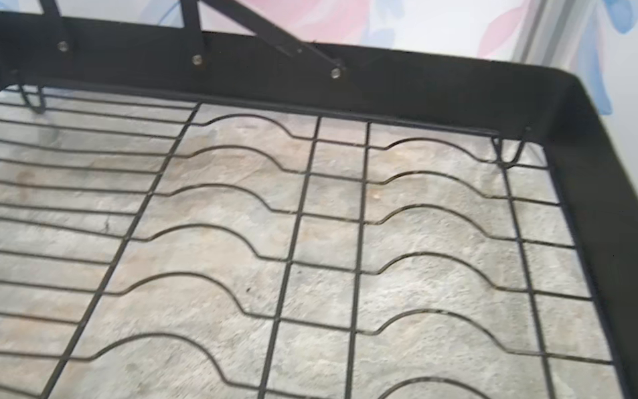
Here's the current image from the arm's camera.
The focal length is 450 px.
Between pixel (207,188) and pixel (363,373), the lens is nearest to pixel (363,373).
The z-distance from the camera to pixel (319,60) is 321 mm.
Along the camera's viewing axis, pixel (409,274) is 261 mm out.
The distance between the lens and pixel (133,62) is 341 mm.
